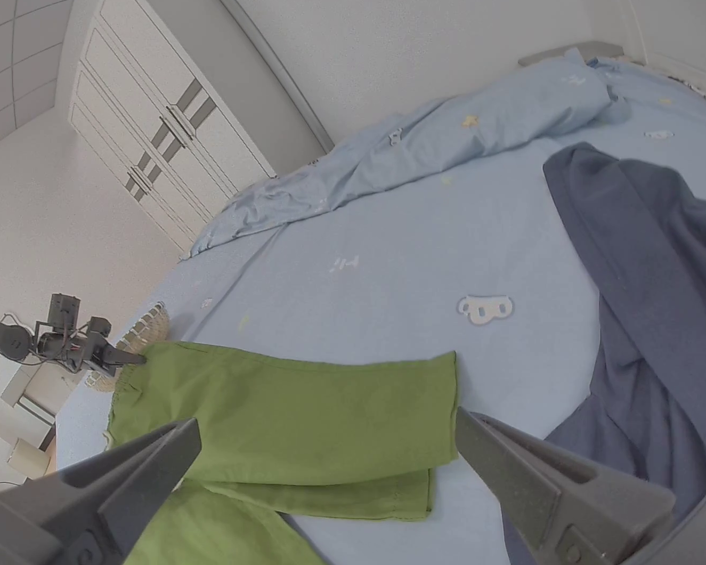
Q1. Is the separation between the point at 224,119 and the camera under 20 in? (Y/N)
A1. N.

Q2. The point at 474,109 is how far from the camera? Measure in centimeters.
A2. 47.2

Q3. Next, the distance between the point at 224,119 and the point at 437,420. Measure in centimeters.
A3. 148.6

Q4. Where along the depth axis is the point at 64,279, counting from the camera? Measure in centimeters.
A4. 192.1

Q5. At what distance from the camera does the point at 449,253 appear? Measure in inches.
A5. 12.9

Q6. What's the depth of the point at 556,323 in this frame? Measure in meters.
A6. 0.202

